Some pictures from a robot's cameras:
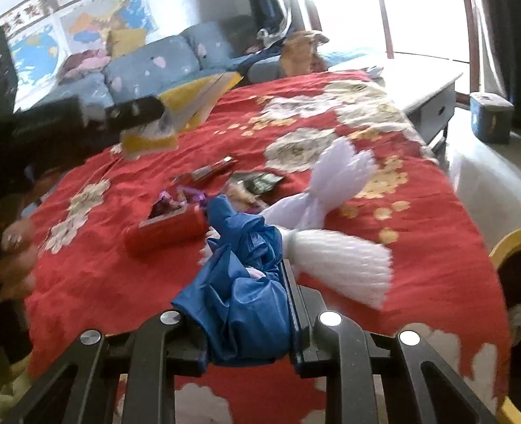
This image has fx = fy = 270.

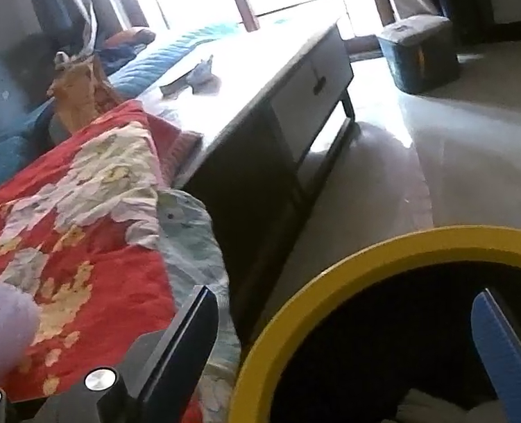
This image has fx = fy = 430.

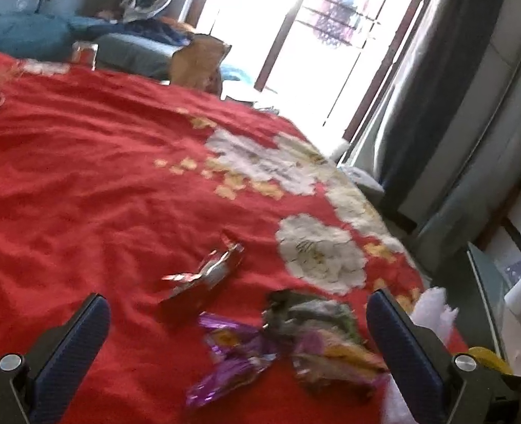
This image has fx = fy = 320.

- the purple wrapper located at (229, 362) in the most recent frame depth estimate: 144mm
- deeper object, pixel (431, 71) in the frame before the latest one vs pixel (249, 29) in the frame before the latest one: Pixel (249, 29) in the frame before the latest one
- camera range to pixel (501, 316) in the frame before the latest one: 90mm
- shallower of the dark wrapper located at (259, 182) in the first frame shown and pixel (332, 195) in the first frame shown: Pixel (332, 195) in the first frame shown
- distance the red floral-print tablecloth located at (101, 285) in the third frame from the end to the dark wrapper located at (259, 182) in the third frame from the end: 209mm
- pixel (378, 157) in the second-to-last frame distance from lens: 1331mm
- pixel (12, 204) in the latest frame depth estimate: 186mm
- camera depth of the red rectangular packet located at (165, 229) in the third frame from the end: 266mm
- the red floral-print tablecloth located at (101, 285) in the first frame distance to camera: 244mm
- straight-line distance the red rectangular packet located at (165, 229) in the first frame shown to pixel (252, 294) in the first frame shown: 205mm
